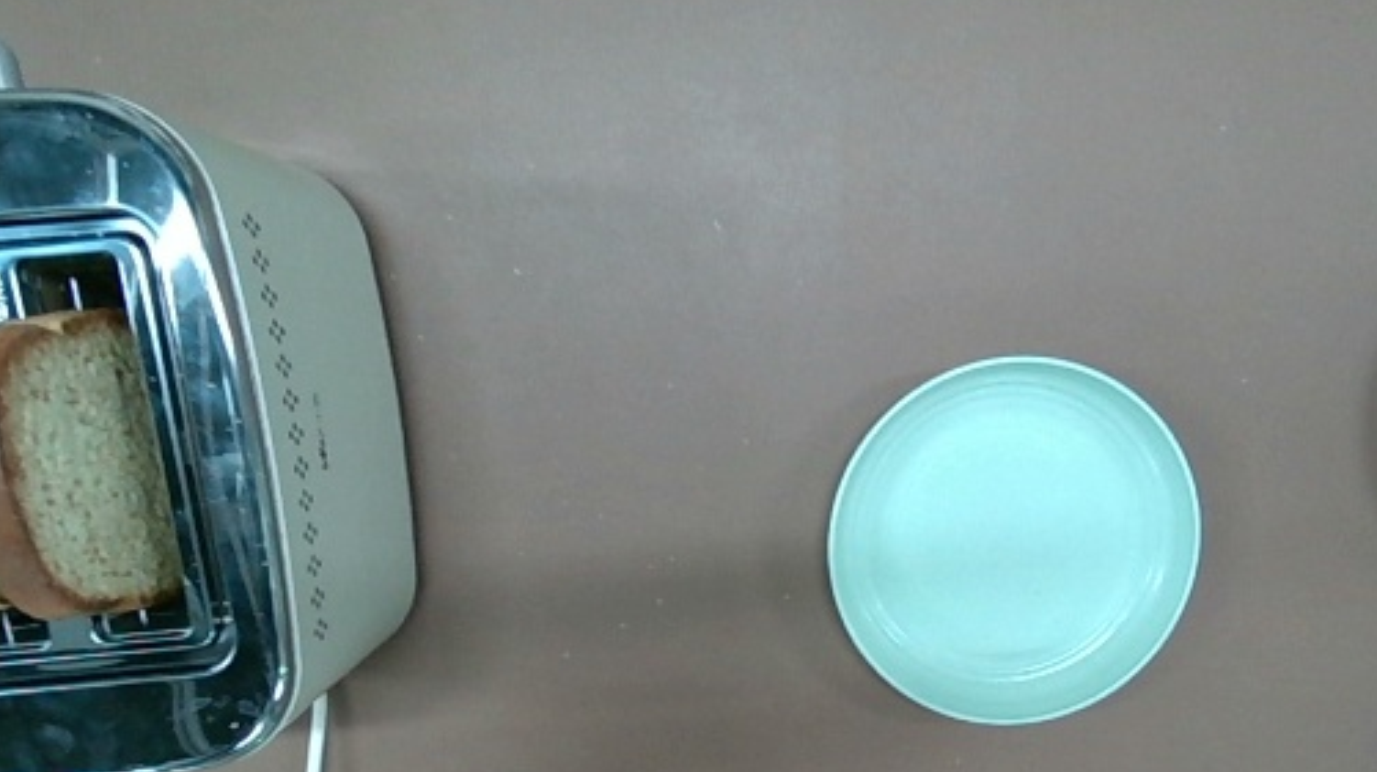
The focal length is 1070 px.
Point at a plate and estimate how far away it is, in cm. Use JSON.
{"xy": [1012, 539], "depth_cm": 58.0}
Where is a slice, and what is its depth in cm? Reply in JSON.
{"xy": [48, 429], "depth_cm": 35.1}
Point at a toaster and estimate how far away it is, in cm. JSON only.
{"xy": [48, 201], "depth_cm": 35.9}
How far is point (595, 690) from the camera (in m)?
0.592
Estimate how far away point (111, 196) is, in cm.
36.1
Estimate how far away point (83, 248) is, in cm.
36.5
